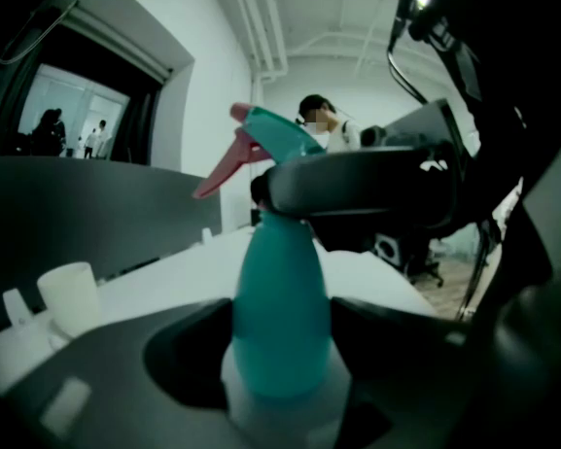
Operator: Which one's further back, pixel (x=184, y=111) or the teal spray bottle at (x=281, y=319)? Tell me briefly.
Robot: The farther one is pixel (x=184, y=111).
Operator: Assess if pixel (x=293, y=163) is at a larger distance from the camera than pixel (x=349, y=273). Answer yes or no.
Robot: No.
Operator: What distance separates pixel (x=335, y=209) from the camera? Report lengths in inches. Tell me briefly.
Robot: Roughly 2.4 inches.
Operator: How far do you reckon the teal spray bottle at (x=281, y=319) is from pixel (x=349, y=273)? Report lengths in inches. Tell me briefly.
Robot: About 10.4 inches, straight-line.
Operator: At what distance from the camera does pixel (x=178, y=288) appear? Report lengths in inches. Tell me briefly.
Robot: Around 8.6 inches.
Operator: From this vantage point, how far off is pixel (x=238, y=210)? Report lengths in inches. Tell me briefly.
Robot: Pixel (x=238, y=210) sits about 52.6 inches away.
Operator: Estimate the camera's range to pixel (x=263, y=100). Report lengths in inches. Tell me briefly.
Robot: Its depth is about 68.8 inches.
